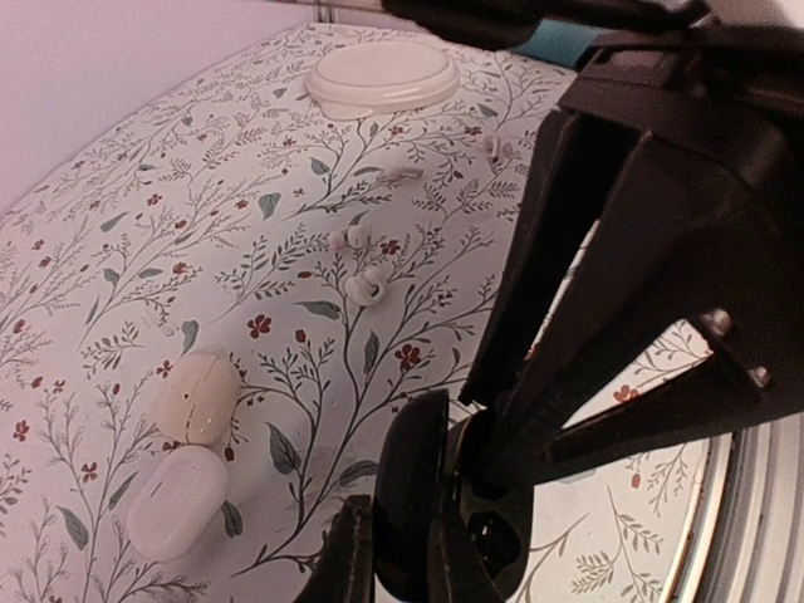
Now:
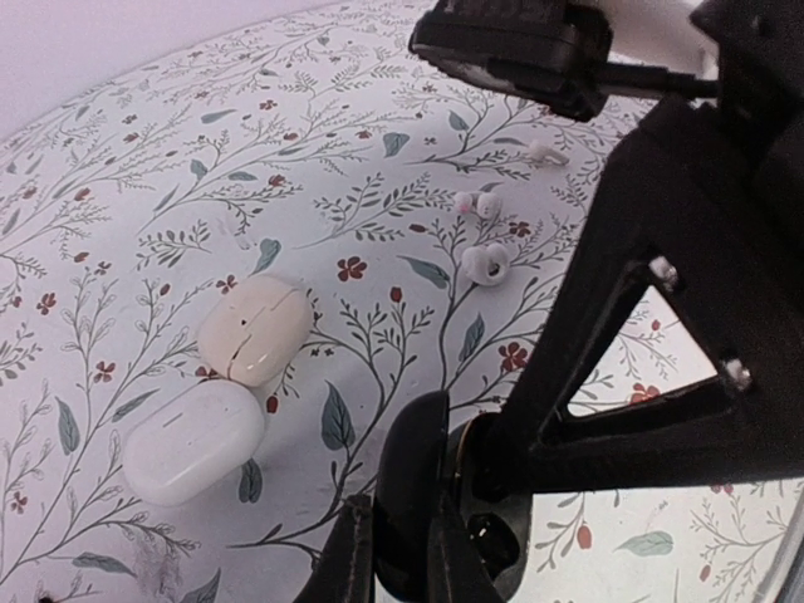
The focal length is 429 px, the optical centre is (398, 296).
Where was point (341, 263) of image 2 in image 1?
[250, 323]
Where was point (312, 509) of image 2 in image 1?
[285, 525]
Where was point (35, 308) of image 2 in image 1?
[13, 438]
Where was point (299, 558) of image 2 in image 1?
[289, 567]
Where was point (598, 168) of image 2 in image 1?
[452, 169]
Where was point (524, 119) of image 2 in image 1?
[378, 145]
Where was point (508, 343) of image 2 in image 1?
[401, 347]
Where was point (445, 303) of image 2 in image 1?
[341, 330]
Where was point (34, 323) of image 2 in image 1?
[16, 451]
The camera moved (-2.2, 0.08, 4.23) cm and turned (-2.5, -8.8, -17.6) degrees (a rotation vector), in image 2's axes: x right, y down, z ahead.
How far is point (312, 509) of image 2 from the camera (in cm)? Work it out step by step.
Match in image 1: (285, 525)
Lens distortion: too large to triangulate
Depth by eye ≈ 15.6 cm
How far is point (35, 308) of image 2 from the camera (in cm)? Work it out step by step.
Match in image 1: (13, 438)
Lens distortion: too large to triangulate
Depth by eye ≈ 20.4 cm
